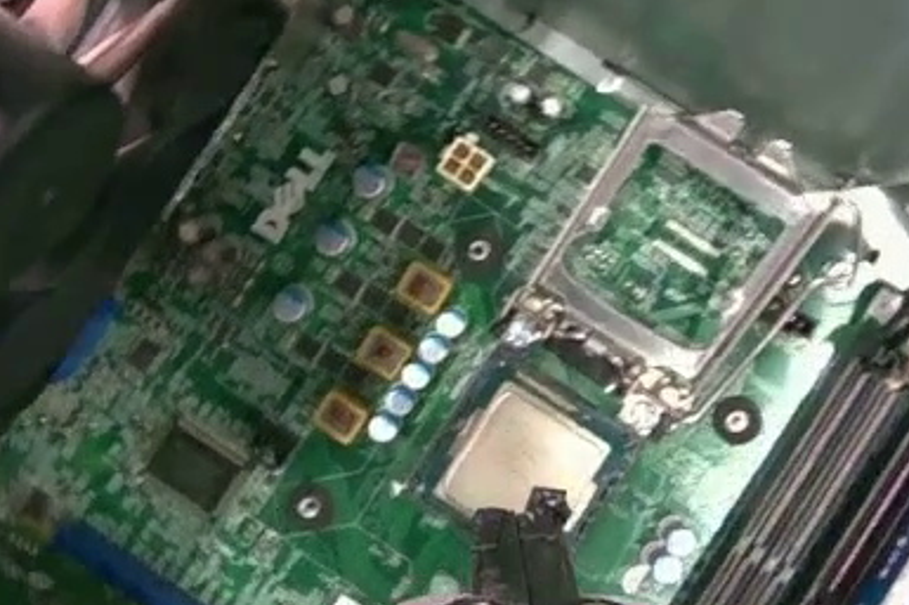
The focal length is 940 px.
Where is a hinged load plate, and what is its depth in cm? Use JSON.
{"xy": [681, 235], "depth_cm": 23.0}
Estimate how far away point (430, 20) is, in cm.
23.5
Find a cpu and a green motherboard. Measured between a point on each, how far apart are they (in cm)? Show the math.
Cpu: at (525, 452), depth ≈ 22.2 cm
Green motherboard: at (249, 310), depth ≈ 23.1 cm
Difference in the image plane ≈ 7.5 cm
Depth difference = 23.1 - 22.2 = 0.9 cm
Distance = √(difference in the image plane² + depth difference²) = √(7.5² + 0.9²) = 7.6 cm
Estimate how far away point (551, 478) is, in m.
0.22
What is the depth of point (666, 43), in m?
0.19
